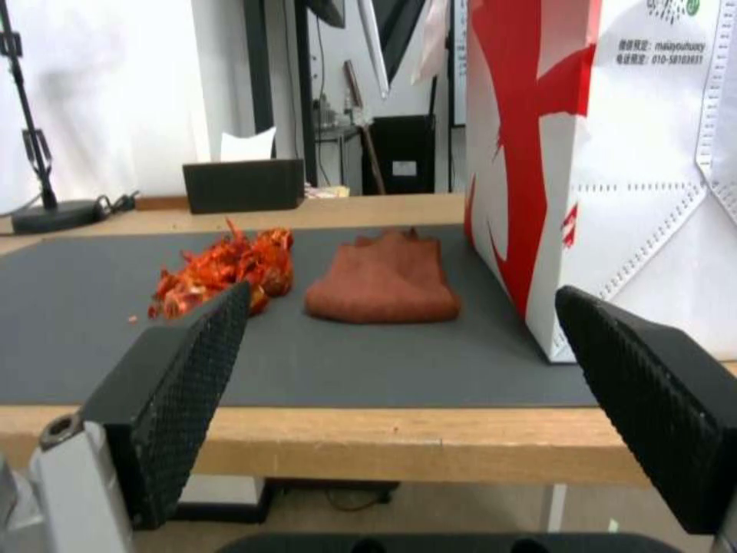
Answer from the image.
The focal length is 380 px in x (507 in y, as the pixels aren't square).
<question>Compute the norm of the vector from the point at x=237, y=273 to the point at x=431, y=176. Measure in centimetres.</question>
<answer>253.4</answer>
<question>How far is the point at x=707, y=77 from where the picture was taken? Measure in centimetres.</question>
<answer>22.7</answer>
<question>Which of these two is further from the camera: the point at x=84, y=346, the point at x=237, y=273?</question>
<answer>point at x=237, y=273</answer>
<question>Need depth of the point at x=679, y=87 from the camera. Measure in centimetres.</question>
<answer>23.0</answer>
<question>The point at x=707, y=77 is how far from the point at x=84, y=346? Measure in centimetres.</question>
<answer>48.9</answer>
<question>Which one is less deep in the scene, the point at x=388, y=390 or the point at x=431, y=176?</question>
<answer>point at x=388, y=390</answer>
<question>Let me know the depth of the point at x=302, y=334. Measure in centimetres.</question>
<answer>32.8</answer>
